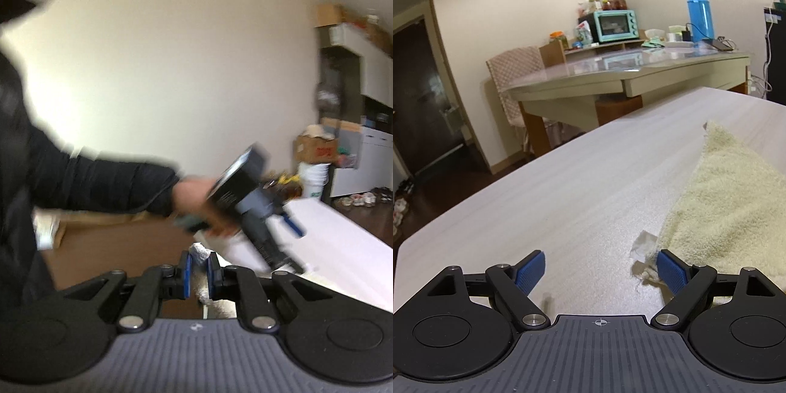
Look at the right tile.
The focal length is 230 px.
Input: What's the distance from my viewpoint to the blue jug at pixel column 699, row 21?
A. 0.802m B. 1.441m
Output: A.
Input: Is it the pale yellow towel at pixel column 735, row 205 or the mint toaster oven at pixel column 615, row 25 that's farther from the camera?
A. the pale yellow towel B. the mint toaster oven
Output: B.
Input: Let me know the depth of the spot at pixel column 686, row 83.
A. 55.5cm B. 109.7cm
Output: A.
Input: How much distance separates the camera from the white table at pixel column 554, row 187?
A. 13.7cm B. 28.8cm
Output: B.
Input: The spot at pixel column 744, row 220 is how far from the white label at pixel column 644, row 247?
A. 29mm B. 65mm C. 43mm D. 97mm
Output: D.
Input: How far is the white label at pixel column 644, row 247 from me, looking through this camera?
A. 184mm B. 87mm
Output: A.
